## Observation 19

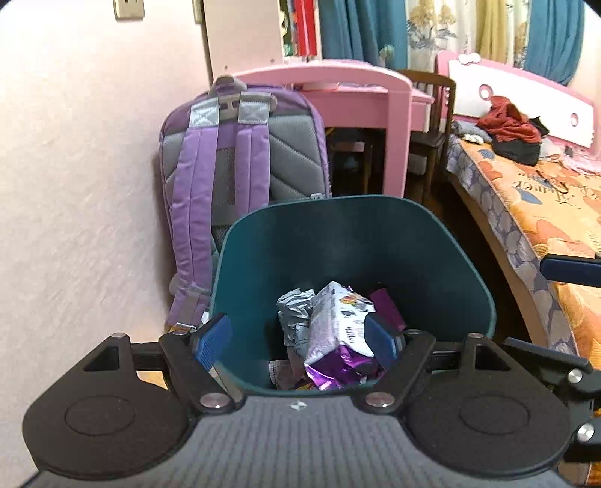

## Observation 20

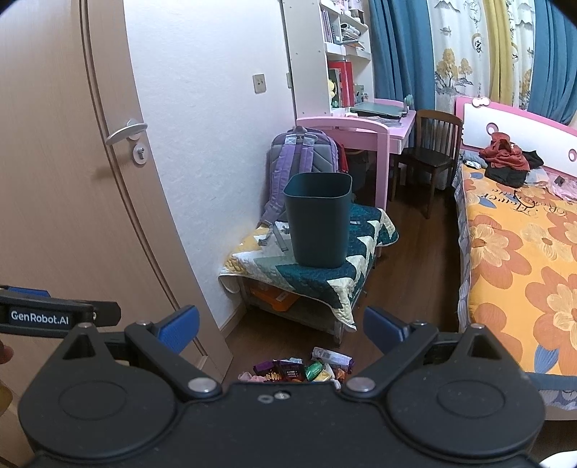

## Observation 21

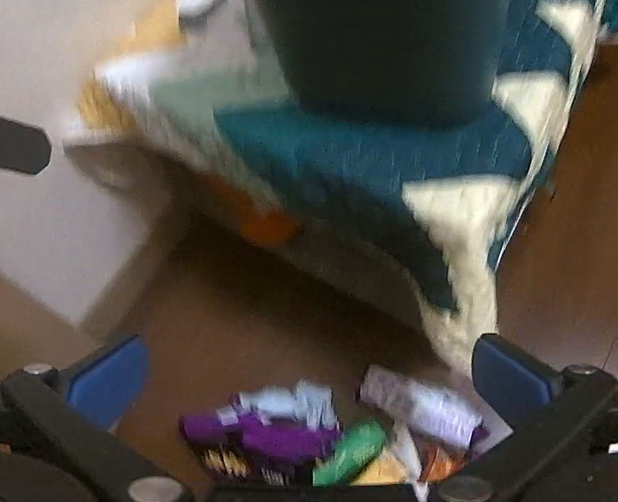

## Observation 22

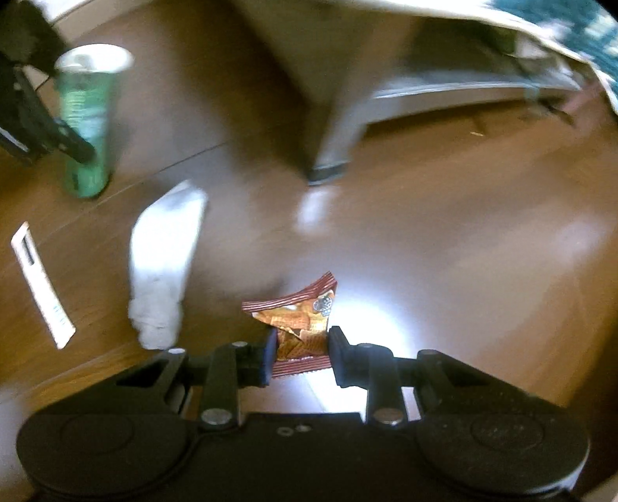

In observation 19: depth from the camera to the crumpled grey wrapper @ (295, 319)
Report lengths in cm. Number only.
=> 34.6
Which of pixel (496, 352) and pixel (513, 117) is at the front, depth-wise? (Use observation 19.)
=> pixel (496, 352)
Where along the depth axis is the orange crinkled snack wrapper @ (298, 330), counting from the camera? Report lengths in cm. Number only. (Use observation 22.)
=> 13.4
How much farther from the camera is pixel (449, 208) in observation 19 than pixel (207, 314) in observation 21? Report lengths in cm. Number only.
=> 59.9
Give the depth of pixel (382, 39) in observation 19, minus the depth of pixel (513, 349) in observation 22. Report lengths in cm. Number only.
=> 97.3
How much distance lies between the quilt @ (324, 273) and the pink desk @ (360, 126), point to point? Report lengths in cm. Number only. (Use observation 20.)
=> 72.7
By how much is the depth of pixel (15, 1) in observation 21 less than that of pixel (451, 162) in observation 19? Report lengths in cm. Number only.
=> 87.7
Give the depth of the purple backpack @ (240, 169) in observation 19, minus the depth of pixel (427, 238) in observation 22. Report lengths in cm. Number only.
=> 11.0
